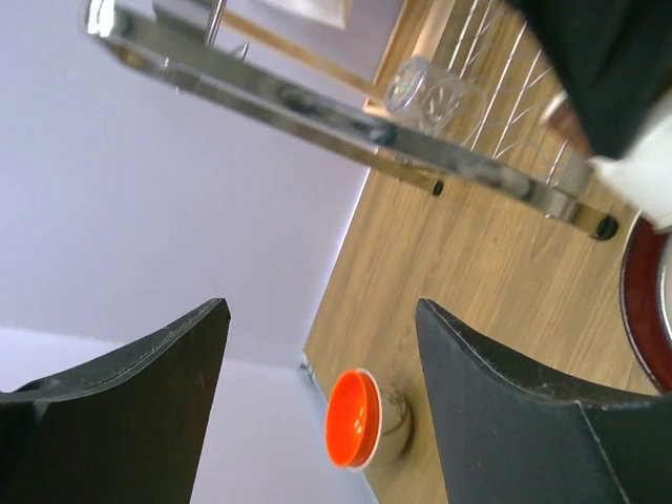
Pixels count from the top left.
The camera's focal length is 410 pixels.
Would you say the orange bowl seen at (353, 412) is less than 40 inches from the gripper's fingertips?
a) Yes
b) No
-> a
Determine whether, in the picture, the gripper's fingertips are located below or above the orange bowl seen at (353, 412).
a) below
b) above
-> b
